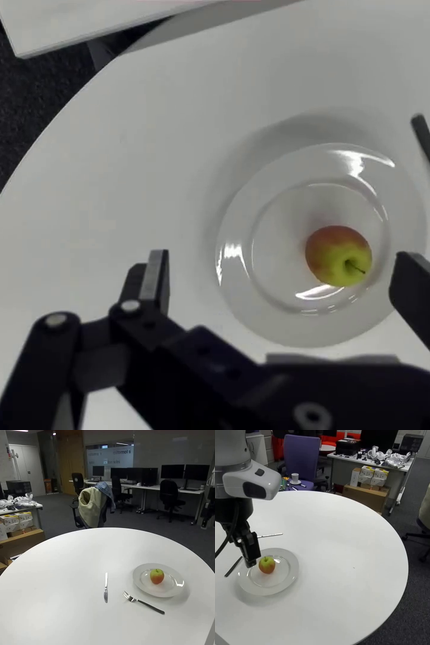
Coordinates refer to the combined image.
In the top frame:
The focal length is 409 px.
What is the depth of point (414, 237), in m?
0.486
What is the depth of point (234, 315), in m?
0.481
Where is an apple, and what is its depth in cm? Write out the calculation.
Pixel: (337, 256)
Edges: (338, 225), (338, 287)
Size in the image = 287 - 225 = 62 px
True size ~ 6.5 cm
Distance = focal length * true size / size in the image = 409 * 6.5 / 62 = 42.9 cm
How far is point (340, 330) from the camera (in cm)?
50.9
